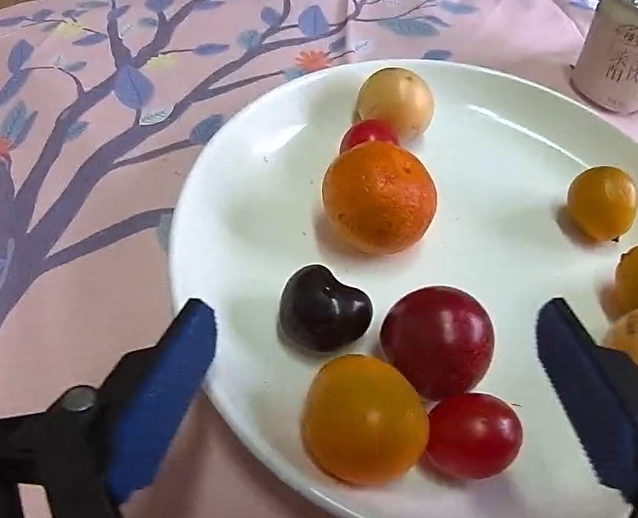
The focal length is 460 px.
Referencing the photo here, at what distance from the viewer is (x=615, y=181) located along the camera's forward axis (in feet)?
0.606

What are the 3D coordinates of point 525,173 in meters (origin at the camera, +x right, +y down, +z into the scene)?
(0.115, -0.046, 0.235)

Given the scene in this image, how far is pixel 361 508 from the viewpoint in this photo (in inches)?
4.35

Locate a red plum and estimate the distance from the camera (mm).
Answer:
[437, 341], 139 mm

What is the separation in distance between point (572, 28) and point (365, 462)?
47.4cm

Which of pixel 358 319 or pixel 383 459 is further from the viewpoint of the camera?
pixel 358 319

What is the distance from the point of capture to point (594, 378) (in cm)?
8.0

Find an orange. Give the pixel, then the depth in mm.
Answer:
[377, 196], 171 mm

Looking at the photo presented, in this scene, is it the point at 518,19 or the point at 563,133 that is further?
the point at 518,19

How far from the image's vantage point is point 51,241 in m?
0.199

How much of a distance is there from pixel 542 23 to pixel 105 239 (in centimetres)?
43.6

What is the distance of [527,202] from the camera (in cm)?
22.2

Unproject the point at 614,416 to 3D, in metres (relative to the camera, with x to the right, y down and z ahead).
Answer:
(0.054, 0.032, 0.071)

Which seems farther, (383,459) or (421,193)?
(421,193)

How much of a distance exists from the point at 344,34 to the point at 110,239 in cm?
23.9

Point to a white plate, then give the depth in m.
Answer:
(501, 156), 0.242 m

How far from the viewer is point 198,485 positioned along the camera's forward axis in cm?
14.2

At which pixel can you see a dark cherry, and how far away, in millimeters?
(323,308), 154 millimeters

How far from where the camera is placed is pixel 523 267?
0.646ft

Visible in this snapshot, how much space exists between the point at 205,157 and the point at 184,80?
0.412 ft

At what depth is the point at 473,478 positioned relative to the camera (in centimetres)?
12.7
